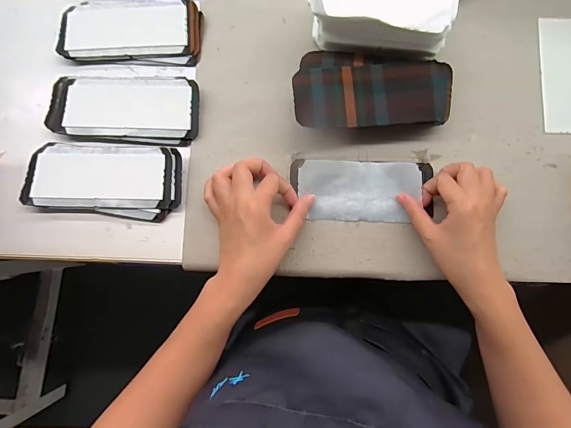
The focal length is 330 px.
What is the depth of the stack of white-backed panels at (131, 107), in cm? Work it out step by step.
Opposite edges: (48, 109), (198, 113)
Actual size: about 17.9 cm
Size in pixels = sqrt((198 - 48)^2 + (113 - 109)^2) = 150 px
Depth = focal length * actual size / size in pixels = 330 * 17.9 / 150 = 39.4 cm
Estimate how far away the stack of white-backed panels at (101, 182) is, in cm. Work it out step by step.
Opposite edges: (25, 177), (181, 186)
Actual size: about 18.2 cm
Size in pixels = sqrt((181 - 25)^2 + (186 - 177)^2) = 156 px
Depth = focal length * actual size / size in pixels = 330 * 18.2 / 156 = 38.5 cm
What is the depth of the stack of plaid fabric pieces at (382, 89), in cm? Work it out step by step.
Opposite edges: (292, 89), (452, 89)
Actual size: about 18.6 cm
Size in pixels = 452 - 292 = 160 px
Depth = focal length * actual size / size in pixels = 330 * 18.6 / 160 = 38.4 cm
